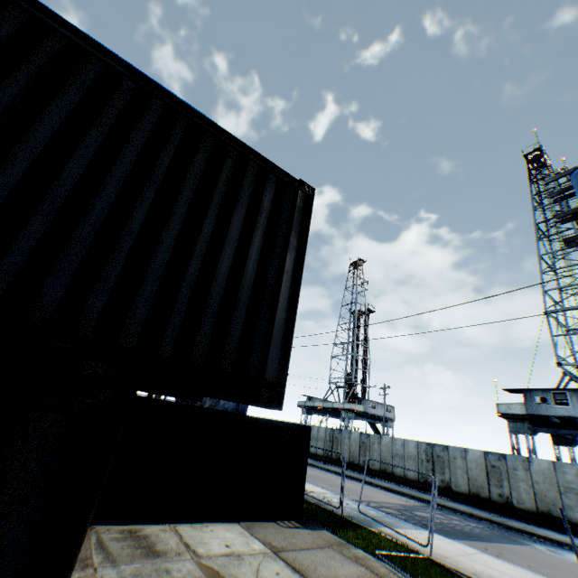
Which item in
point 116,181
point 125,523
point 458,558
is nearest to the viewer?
point 116,181

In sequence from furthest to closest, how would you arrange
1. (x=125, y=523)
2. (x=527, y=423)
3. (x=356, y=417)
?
(x=356, y=417) → (x=527, y=423) → (x=125, y=523)

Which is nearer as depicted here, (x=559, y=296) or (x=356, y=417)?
(x=559, y=296)

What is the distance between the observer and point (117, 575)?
5.22 meters

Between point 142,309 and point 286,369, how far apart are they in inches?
60.8

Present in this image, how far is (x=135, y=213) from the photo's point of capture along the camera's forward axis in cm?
267

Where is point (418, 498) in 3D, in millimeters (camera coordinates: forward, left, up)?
(19219, -8618, -13904)

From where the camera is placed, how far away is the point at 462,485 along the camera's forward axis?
1998 centimetres

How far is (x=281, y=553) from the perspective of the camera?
7.26 metres

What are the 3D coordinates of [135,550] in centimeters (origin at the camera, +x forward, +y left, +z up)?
(620, 330, -560)

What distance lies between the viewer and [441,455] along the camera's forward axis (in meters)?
21.8

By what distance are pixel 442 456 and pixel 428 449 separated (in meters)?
1.10

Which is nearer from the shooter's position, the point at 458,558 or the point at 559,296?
the point at 458,558

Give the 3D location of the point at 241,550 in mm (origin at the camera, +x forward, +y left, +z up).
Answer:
(7039, 1155, -6368)

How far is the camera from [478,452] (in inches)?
787

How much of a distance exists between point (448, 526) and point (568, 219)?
14.5 m

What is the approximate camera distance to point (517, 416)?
2177cm

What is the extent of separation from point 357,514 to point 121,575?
10025 millimetres

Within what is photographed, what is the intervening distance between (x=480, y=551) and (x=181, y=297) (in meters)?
13.9

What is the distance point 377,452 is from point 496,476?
9.51 metres

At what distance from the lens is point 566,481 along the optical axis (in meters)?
16.2

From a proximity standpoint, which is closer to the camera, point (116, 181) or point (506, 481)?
point (116, 181)

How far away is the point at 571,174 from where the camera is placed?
6.20 meters
